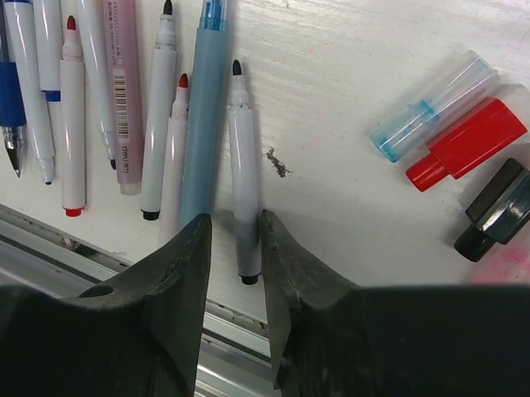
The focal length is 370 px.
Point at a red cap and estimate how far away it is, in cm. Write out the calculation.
Location: (428, 171)
Edge pixels: (412, 182), (440, 163)
Size in pixels = sqrt((440 - 412)**2 + (182 - 163)**2) = 34 px
Actual size ~ 1.0 cm
Depth = focal length * actual size / size in pixels = 370 * 1.0 / 34 = 10.9 cm
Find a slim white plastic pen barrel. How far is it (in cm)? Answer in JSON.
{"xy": [17, 6], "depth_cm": 15.3}
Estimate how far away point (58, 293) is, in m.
0.212
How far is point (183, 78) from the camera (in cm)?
14.2
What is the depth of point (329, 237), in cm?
14.4
